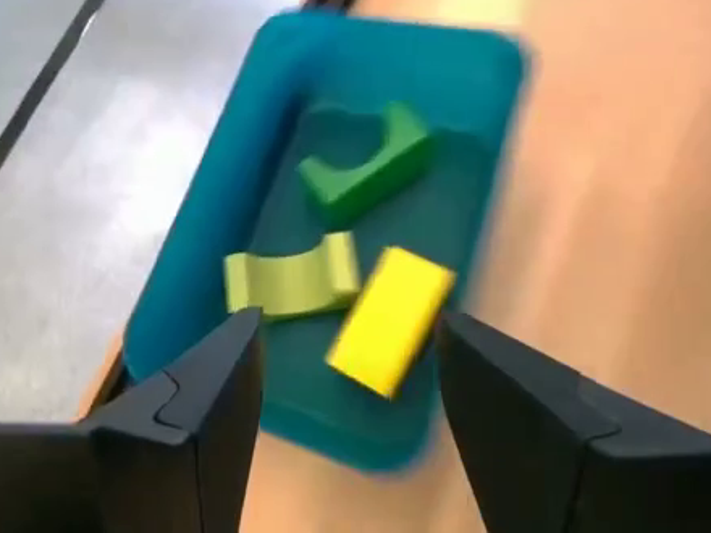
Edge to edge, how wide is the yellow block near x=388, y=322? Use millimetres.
33 mm
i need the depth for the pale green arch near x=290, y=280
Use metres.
0.252 m
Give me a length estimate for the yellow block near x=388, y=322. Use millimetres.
59 mm
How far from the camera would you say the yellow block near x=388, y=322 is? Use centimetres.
21.9 cm
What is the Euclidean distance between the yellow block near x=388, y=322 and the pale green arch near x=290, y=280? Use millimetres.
55 mm
